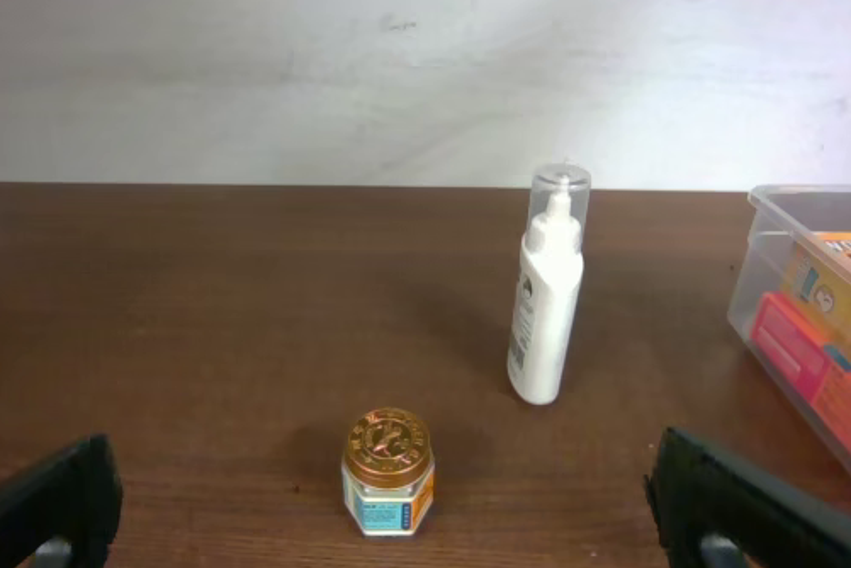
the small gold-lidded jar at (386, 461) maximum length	59 mm
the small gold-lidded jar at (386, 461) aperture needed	42 mm
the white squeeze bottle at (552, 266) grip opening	32 mm
